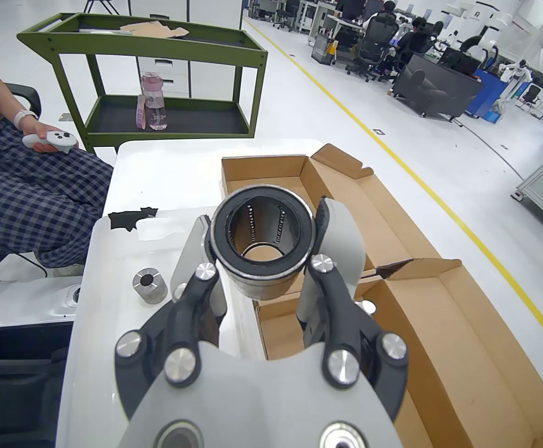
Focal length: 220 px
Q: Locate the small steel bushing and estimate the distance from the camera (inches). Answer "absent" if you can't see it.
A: (x=149, y=285), 12.2 inches
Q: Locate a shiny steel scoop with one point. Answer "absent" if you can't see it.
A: absent
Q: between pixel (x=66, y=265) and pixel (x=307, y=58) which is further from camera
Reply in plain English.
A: Of pixel (x=66, y=265) and pixel (x=307, y=58), the camera is farther from pixel (x=307, y=58).
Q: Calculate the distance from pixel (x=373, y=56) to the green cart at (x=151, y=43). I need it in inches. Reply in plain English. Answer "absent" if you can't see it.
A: The actual distance between pixel (x=373, y=56) and the green cart at (x=151, y=43) is close to 183.1 inches.
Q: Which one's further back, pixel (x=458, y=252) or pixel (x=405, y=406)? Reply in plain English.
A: Comparing pixel (x=458, y=252) with pixel (x=405, y=406), the object at greater depth is pixel (x=458, y=252).
